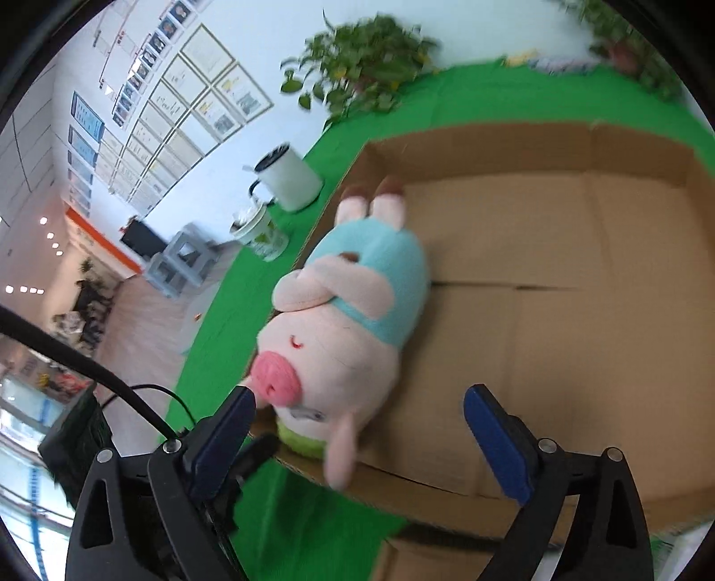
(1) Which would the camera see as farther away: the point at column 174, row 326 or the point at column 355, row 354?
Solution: The point at column 174, row 326
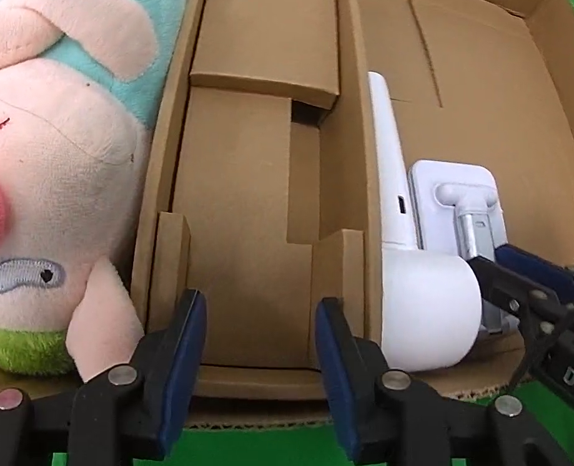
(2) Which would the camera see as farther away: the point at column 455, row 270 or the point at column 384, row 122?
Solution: The point at column 384, row 122
